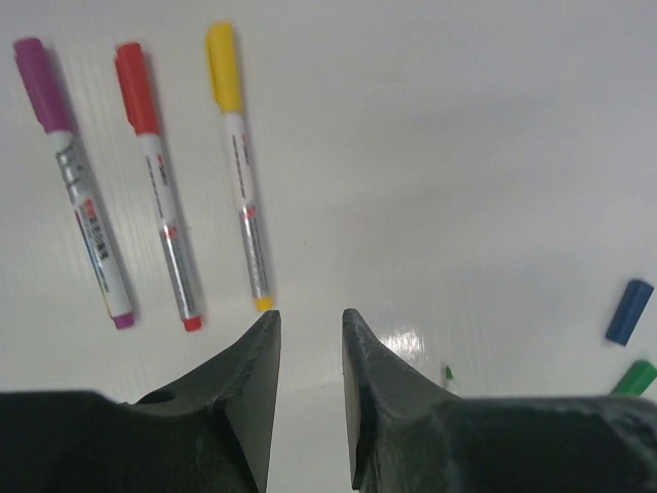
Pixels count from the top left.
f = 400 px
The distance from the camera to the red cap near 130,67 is 7.3 in.
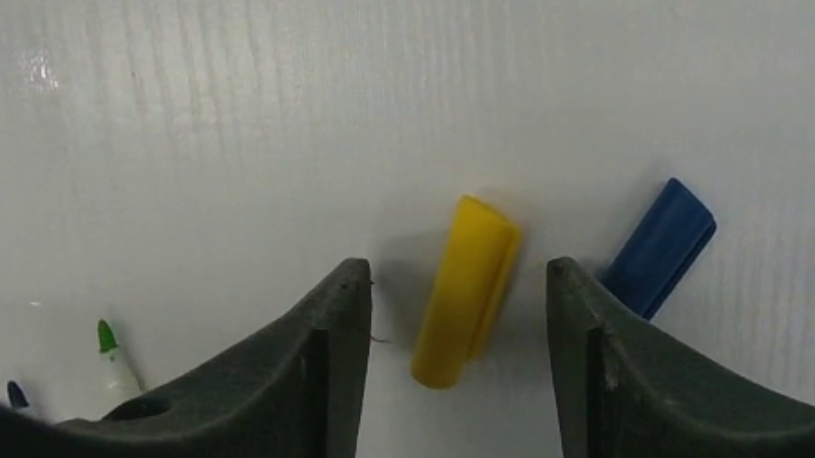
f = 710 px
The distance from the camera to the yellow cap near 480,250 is 5.8 in.
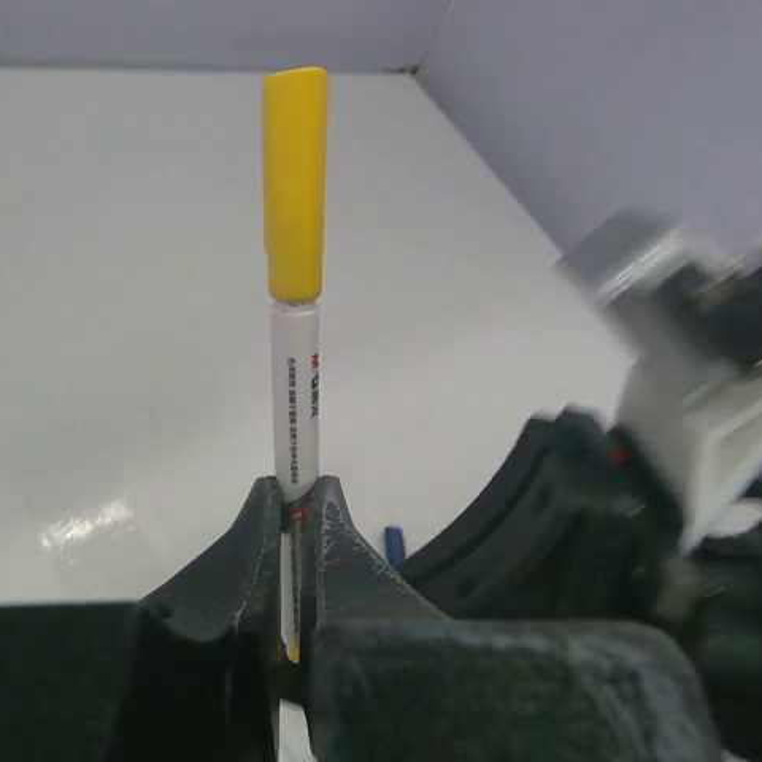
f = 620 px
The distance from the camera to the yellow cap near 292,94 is 4.2 in.
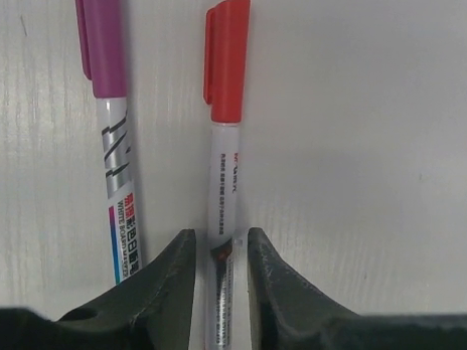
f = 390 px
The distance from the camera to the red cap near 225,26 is 5.1 in.
